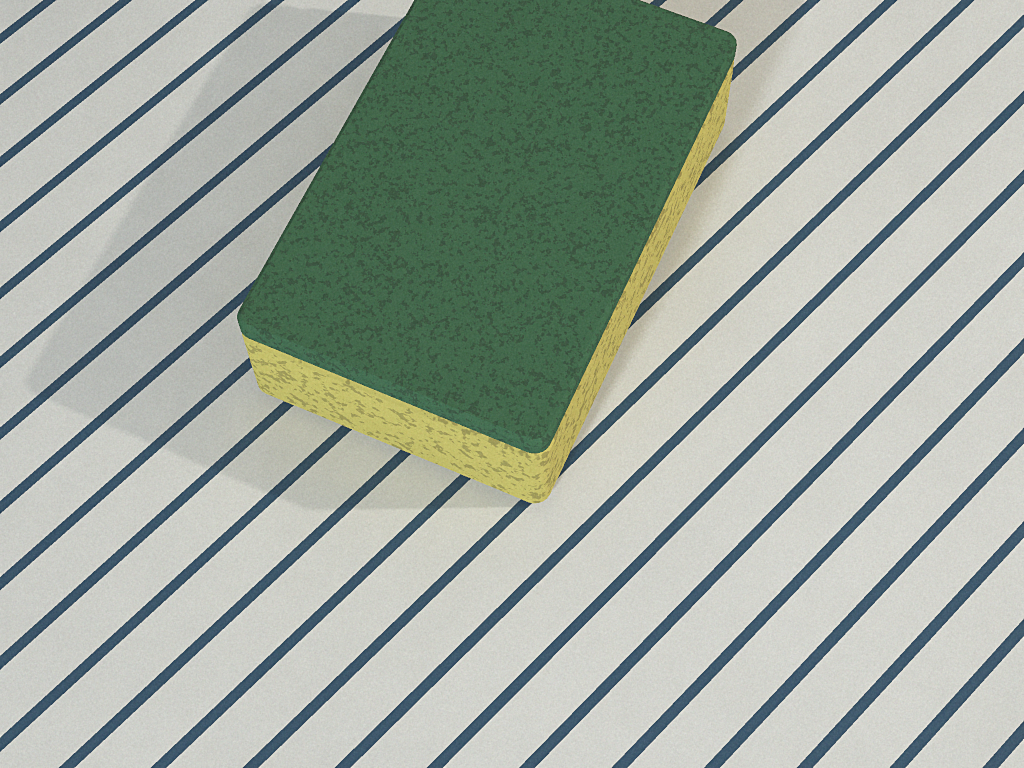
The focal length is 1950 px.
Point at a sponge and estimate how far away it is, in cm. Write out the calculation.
Pixel: (490, 228)
Edge pixels: (337, 137), (648, 284)
Apparent size = sqrt((648 - 337)^2 + (284 - 137)^2) = 344 px
Physical size ≈ 7.5 cm
Distance from the camera = focal length * physical size / apparent size = 1950 * 7.5 / 344 = 42.5 cm
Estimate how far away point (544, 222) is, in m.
0.410
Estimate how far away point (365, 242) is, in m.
0.408
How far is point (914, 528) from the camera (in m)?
0.417
